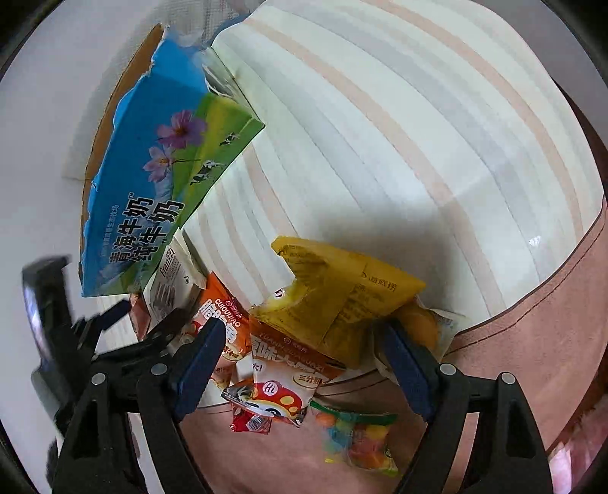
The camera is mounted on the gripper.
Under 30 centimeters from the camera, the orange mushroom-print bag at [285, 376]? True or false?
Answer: True.
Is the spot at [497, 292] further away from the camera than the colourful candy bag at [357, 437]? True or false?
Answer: False.
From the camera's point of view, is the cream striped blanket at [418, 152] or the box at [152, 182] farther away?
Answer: It's the box.
